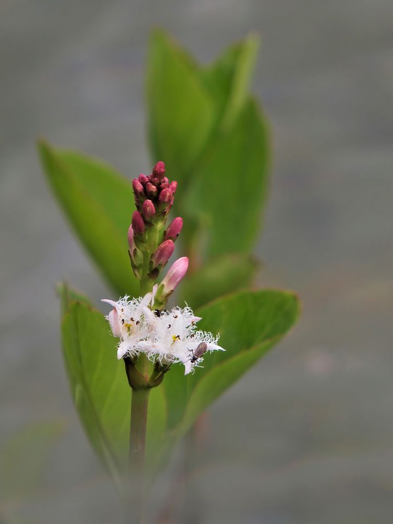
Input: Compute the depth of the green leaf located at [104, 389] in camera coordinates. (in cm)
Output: Roughly 30.5 cm.
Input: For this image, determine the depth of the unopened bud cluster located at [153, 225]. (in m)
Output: Roughly 0.272 m.
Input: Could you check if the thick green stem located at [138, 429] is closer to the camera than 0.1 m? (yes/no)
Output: No.
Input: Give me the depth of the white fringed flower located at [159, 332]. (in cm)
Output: Roughly 27.1 cm.
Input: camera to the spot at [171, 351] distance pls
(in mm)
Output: Roughly 273 mm.
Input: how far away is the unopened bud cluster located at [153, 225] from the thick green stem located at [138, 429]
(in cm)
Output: Roughly 5.4 cm.
